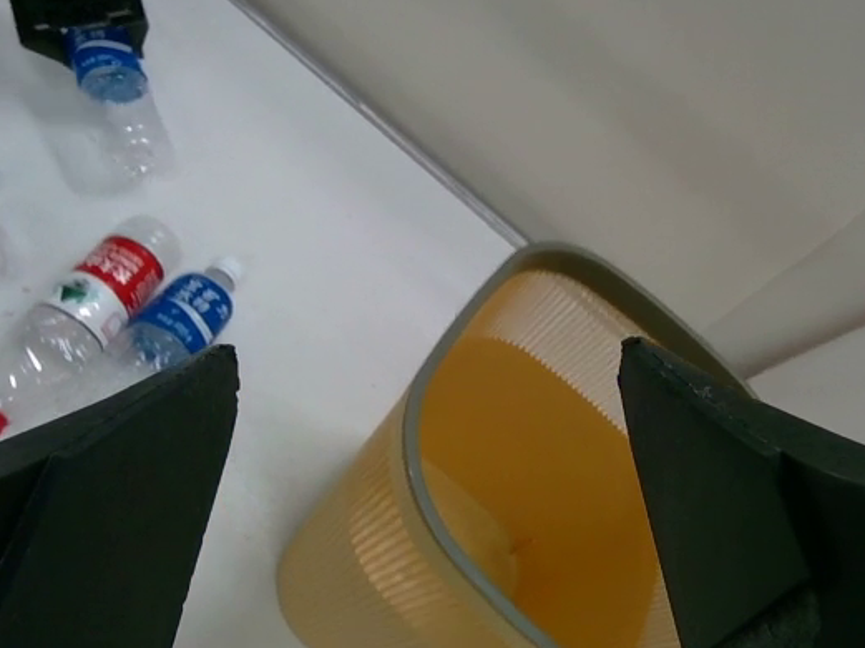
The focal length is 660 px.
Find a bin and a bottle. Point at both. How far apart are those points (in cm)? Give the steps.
Bin: pixel (483, 535), depth ~ 62.5 cm
Bottle: pixel (67, 331), depth ~ 50.8 cm
Difference in the image plane ~ 39.0 cm
Depth difference = 62.5 - 50.8 = 11.7 cm
Straight-line distance = sqrt(difference in the image plane**2 + depth difference**2) = sqrt(39.0**2 + 11.7**2) = 40.7 cm
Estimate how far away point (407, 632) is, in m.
0.366
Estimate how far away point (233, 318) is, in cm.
64.2
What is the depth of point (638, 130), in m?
0.805
